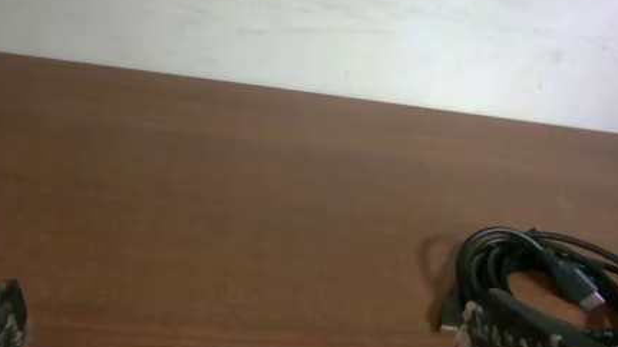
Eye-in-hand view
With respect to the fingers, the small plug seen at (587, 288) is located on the right.
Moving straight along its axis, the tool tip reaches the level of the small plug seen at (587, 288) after 193 millimeters.
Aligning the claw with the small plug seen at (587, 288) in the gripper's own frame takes 246 millimeters right and 176 millimeters down.
